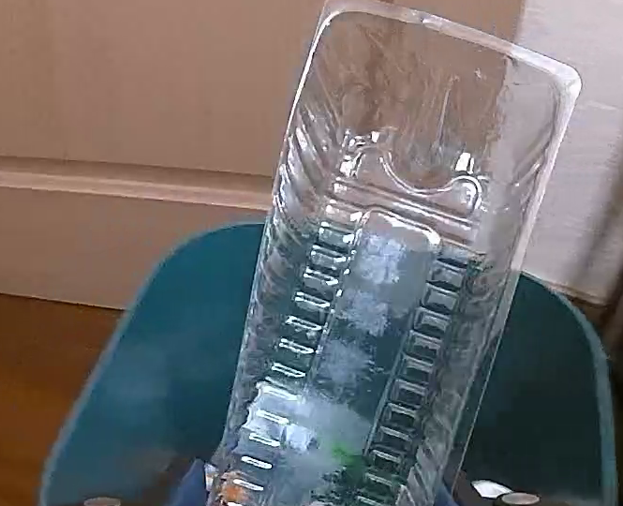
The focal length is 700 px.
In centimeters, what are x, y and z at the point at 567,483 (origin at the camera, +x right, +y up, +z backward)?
(12.2, -10.8, -30.5)

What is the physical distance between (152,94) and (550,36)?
0.426 meters

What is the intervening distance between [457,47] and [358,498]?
0.087 m

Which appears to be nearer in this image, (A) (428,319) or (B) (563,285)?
(A) (428,319)

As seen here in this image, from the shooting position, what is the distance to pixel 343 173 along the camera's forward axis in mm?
128

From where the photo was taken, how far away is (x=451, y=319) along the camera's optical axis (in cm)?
12.8

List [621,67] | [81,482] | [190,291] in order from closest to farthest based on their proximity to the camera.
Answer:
[81,482]
[190,291]
[621,67]

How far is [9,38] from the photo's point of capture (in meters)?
0.683

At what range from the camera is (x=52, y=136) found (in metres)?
0.766

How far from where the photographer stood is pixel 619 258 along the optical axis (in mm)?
845

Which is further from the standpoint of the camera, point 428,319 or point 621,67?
point 621,67

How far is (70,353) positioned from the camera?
34.71 inches

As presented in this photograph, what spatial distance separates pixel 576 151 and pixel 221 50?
417mm

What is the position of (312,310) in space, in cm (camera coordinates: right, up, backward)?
(0.0, -1.1, -12.9)

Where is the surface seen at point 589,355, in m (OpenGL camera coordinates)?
(0.133, -0.047, -0.314)

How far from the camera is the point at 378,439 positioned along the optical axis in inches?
5.08

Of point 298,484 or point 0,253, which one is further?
point 0,253

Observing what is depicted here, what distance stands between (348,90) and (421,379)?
0.182 ft

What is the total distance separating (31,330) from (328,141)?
0.879 metres

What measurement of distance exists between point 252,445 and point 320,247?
39 millimetres

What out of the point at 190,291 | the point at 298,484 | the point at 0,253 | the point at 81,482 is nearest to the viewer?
the point at 298,484

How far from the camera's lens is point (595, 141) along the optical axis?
75.7cm

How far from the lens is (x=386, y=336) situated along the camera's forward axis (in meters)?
0.129
